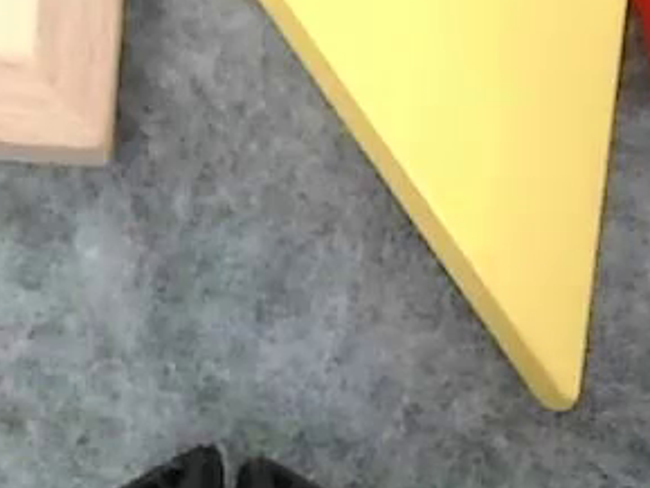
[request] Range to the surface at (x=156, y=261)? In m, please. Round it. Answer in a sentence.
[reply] The estimated depth of the surface at (x=156, y=261) from the camera is 0.13 m.
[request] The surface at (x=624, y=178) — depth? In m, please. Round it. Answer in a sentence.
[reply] The surface at (x=624, y=178) is at a depth of 0.15 m.
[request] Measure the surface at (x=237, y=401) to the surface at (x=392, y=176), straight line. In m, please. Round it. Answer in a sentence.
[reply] The actual distance between the surface at (x=237, y=401) and the surface at (x=392, y=176) is close to 0.04 m.
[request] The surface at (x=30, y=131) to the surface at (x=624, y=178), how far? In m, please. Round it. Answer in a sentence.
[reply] From the surface at (x=30, y=131) to the surface at (x=624, y=178) it is 0.08 m.
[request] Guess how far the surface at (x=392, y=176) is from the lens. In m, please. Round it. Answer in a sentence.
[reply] Looking through the camera, the surface at (x=392, y=176) is about 0.13 m away.
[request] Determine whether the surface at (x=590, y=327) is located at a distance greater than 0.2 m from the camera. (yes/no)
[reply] no
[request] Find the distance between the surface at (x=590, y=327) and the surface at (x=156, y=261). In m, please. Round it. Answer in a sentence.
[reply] As the crow flies, the surface at (x=590, y=327) to the surface at (x=156, y=261) is 0.06 m.
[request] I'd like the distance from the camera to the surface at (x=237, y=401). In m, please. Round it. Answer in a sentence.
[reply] The surface at (x=237, y=401) appears at a camera distance of 0.13 m.
